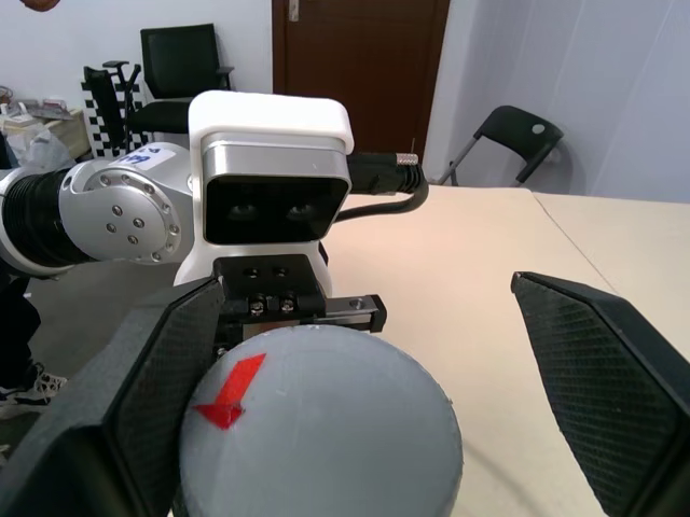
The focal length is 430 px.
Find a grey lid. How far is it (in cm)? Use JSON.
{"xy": [346, 431], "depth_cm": 7.0}
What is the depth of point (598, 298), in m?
0.074
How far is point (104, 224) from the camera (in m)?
0.220
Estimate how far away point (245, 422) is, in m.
0.070
